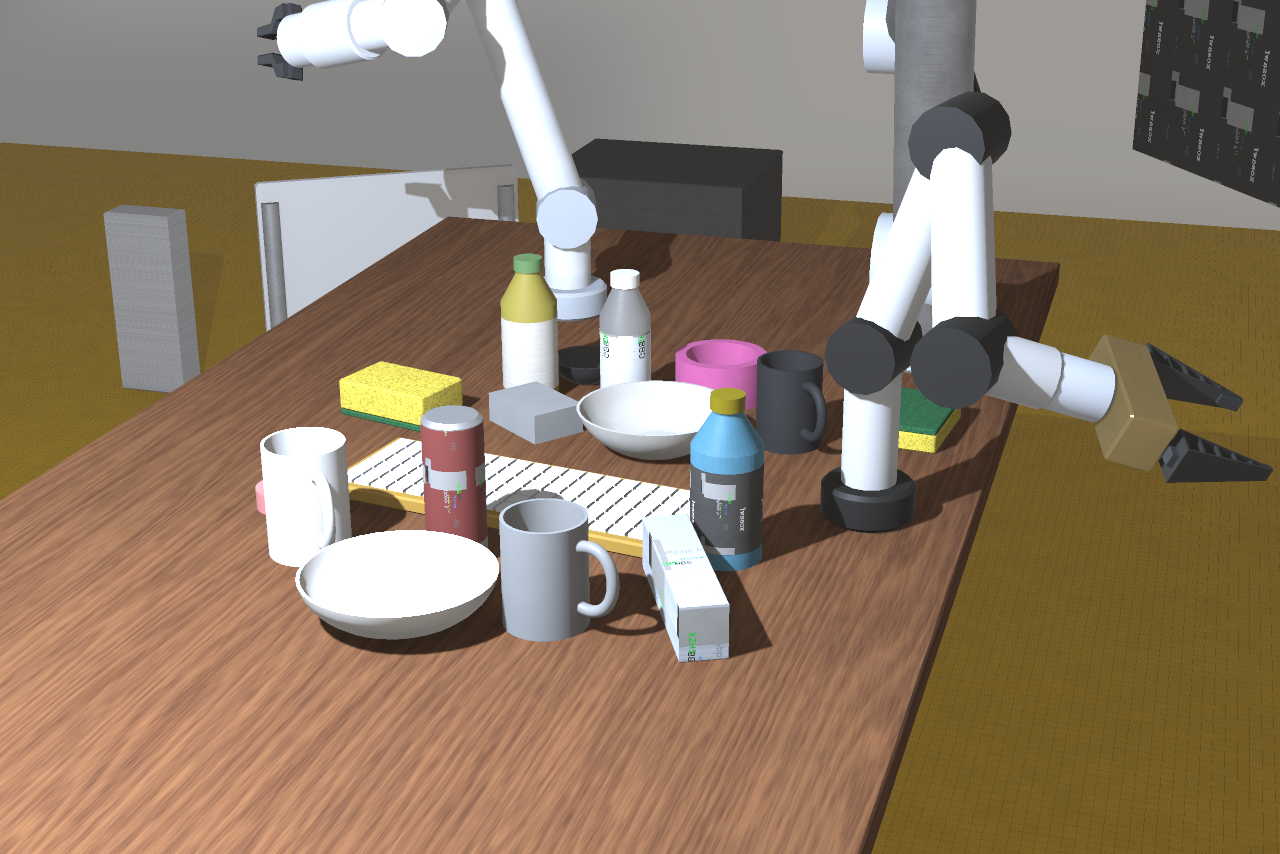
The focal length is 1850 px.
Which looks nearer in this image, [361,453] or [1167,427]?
[1167,427]

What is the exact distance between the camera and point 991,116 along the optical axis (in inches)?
59.86

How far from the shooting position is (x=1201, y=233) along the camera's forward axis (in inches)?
229.75

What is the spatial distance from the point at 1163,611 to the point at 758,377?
1810mm

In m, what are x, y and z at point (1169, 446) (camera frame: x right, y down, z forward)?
(0.410, 0.015, 1.436)

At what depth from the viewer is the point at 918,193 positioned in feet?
5.07

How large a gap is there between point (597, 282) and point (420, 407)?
0.45 meters

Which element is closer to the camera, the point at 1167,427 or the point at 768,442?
the point at 1167,427

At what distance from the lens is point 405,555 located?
5.133ft

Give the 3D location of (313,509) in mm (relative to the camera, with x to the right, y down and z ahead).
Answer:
(-278, 70, 1579)

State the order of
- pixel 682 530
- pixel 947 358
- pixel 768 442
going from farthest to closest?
pixel 768 442, pixel 682 530, pixel 947 358

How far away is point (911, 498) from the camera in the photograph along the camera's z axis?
1.66m

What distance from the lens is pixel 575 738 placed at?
4.358 ft

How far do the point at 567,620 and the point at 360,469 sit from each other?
376 mm

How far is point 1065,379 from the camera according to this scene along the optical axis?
4.732ft

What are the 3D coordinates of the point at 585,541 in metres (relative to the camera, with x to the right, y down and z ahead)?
(-0.043, 0.090, 1.448)

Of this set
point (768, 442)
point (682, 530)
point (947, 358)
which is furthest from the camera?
point (768, 442)

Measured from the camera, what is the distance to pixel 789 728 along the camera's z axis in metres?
1.34

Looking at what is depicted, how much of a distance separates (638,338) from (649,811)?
0.76m

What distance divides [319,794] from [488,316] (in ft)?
3.51

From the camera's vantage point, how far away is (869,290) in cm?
160.4

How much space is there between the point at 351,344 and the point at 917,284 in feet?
2.68
